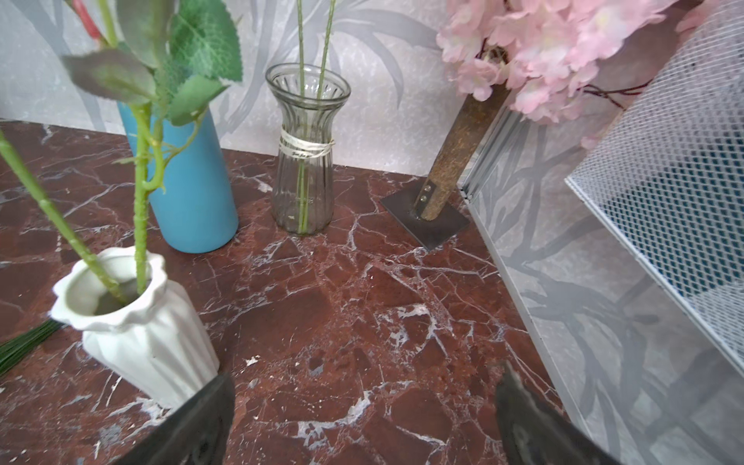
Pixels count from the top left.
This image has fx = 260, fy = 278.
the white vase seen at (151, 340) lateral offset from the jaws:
left by 14cm
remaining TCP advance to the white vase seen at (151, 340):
6cm
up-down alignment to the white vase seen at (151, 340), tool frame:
down by 5cm
